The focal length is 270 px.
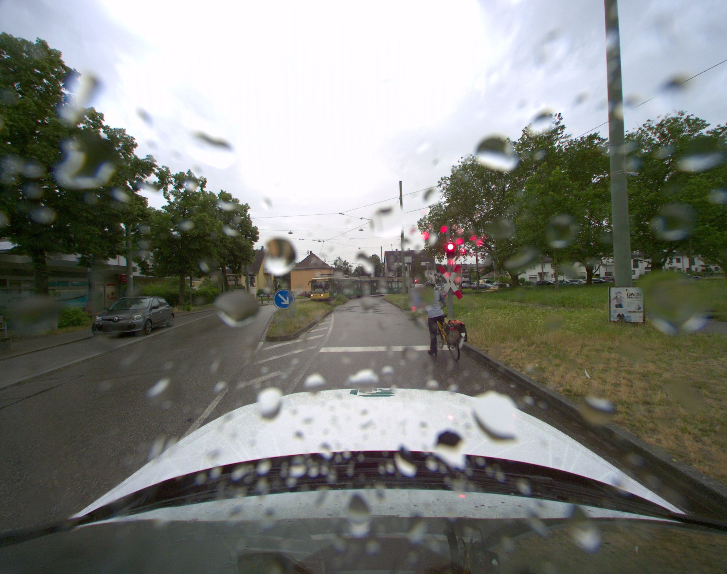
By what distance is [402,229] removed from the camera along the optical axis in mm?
26398

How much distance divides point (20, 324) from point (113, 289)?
12.6 meters

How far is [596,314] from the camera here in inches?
293

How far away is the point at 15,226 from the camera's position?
11980 mm

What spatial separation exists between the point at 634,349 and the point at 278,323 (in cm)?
1040

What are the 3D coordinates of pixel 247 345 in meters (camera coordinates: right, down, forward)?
(-3.69, 1.81, 8.28)

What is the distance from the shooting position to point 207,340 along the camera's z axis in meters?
8.87

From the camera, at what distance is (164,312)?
12445 mm

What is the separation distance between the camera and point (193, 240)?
21444 mm

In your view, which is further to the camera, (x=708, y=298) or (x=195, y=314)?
(x=195, y=314)

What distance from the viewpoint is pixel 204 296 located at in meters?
33.2

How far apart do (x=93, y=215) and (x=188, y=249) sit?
29.0 feet

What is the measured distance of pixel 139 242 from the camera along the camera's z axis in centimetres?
2144

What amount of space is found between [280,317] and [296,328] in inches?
115

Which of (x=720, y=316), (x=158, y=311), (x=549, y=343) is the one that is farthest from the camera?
(x=158, y=311)

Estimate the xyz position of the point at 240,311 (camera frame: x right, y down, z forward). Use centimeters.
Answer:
(-392, 80, 833)

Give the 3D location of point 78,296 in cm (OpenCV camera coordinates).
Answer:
(-2145, 81, 2012)

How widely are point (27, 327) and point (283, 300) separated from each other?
1295 cm

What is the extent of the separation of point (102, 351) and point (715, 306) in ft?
68.8

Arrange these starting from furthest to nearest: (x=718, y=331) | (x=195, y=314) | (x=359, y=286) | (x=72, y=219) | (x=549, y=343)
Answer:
(x=359, y=286), (x=195, y=314), (x=72, y=219), (x=718, y=331), (x=549, y=343)

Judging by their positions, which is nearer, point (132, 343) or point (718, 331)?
point (718, 331)

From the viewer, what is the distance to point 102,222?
48.0 ft

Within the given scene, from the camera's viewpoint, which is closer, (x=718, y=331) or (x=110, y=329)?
(x=718, y=331)
